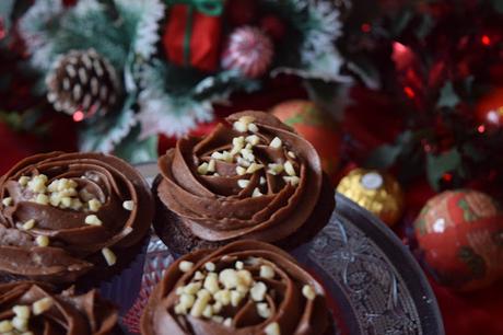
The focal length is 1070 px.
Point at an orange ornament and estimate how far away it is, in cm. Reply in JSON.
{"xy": [313, 129], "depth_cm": 54.2}
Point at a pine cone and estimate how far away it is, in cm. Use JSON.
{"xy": [82, 83], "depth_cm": 57.5}
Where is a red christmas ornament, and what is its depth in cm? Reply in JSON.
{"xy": [248, 52], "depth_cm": 58.1}
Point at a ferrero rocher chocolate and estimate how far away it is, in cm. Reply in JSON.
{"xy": [374, 193], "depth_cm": 51.7}
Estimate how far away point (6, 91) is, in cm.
59.7
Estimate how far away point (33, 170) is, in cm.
44.7
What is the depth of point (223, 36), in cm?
59.1
